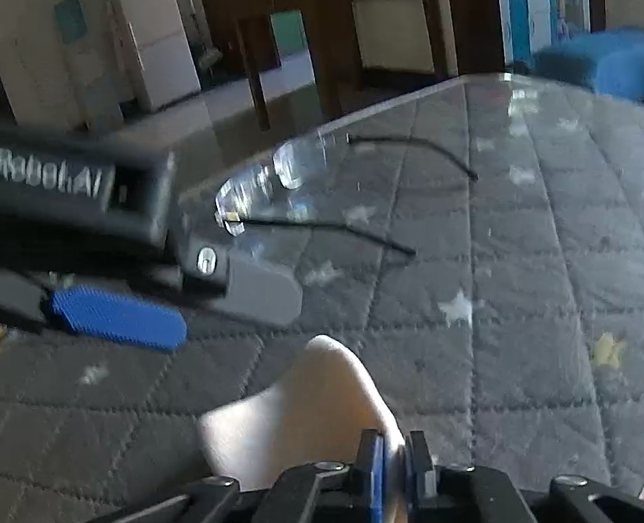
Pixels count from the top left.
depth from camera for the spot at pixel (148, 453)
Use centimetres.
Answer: 22.0
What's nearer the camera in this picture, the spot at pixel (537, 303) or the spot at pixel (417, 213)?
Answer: spot at pixel (537, 303)
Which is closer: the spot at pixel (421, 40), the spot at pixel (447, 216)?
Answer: spot at pixel (447, 216)
